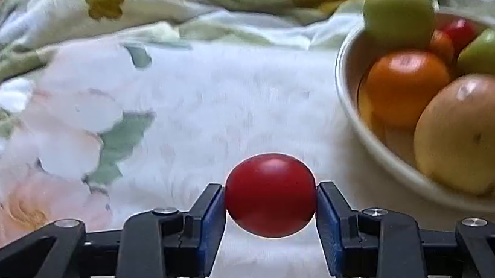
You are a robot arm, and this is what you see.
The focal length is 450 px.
> For my lab report, what is the width of the small red tomato at [269, 192], in inches? Digits only.
1.1
> what's the real distance the small red tomato at [269, 192] to the bowl at [360, 50]
Measure in inches. Digits only.
7.9
